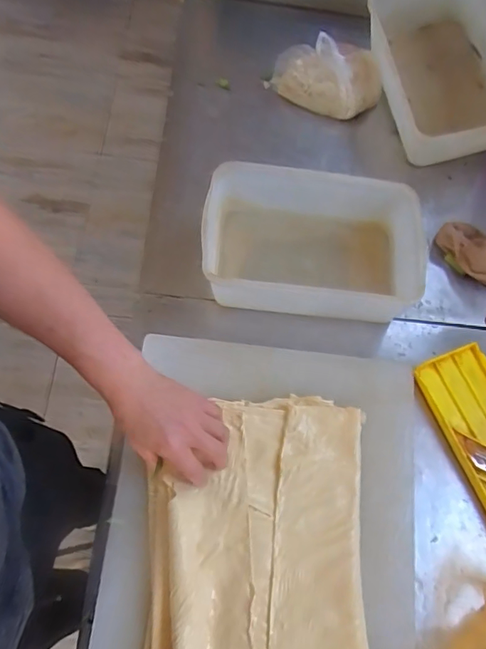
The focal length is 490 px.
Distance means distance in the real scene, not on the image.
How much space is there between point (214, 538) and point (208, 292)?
324 millimetres

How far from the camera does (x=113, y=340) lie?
47.2cm

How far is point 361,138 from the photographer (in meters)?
0.827

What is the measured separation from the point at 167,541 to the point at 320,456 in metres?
0.192

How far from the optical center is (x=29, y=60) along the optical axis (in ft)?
6.057

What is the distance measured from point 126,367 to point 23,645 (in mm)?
599

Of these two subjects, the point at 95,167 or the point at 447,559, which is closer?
the point at 447,559

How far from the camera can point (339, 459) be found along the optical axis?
0.541 m

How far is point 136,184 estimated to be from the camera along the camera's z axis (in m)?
1.744

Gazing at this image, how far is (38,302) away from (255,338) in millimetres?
308

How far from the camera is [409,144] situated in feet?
2.533

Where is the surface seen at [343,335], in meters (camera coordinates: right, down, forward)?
(0.144, 0.025, 0.666)

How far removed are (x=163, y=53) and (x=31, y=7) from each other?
1.512 ft

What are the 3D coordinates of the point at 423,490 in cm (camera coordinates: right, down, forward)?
(22.7, 21.2, 56.2)

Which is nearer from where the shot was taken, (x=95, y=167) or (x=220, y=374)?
(x=220, y=374)

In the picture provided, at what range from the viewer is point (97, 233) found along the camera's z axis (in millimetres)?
1679

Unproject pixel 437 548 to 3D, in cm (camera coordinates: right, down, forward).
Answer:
(23.8, 27.6, 53.6)

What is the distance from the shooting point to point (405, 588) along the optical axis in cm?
51.6

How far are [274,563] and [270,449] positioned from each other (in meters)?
0.125

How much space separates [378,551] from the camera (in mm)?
530
